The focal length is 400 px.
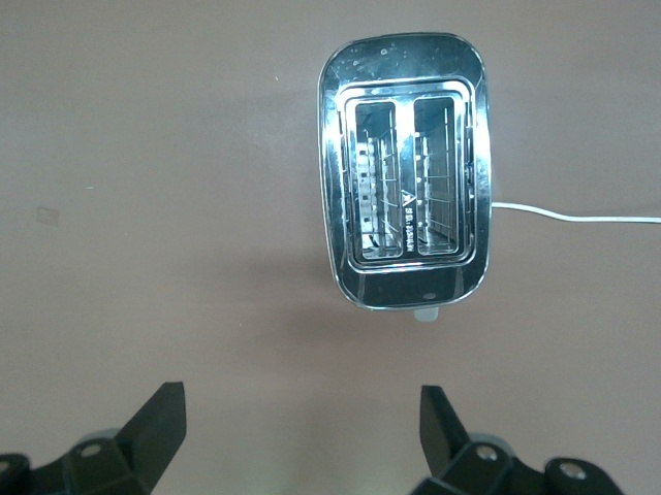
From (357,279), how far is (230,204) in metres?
0.253

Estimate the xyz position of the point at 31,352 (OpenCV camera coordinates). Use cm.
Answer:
(-44.3, 15.1, 58.0)

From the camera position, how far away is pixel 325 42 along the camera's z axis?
514mm

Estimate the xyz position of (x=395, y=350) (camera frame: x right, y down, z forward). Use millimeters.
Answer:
(90, 148, 584)

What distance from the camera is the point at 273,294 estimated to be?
568 mm

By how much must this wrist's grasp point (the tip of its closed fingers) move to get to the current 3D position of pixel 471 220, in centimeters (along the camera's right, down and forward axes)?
(14.0, -8.7, 20.8)

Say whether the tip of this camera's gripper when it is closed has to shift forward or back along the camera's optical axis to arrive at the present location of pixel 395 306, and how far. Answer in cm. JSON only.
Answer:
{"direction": "forward", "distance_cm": 21.8}

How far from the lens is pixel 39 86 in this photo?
20.47 inches

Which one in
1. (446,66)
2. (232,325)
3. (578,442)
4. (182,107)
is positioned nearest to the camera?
(446,66)

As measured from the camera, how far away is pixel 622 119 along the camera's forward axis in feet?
1.742

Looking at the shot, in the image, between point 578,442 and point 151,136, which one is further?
point 578,442

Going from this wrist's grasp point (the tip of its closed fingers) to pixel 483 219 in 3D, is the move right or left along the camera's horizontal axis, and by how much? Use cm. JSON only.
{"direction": "right", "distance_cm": 15.0}

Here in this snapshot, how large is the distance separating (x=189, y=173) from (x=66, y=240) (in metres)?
0.200

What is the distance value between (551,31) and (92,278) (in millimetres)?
705

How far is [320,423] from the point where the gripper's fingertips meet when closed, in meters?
0.485

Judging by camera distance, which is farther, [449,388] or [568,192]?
[449,388]

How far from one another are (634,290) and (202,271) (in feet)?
2.030

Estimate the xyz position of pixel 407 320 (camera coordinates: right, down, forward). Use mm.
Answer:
(107, 103, 577)

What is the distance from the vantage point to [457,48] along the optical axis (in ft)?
1.129

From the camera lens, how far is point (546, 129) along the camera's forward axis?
0.533 meters

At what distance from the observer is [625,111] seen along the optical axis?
20.84 inches

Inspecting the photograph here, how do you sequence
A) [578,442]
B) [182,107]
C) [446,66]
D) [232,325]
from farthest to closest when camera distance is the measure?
[578,442]
[232,325]
[182,107]
[446,66]

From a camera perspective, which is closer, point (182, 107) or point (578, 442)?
point (182, 107)

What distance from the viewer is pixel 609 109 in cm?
52.9

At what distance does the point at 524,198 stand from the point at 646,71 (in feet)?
0.729

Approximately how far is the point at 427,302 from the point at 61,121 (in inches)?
20.63

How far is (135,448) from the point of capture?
0.371ft
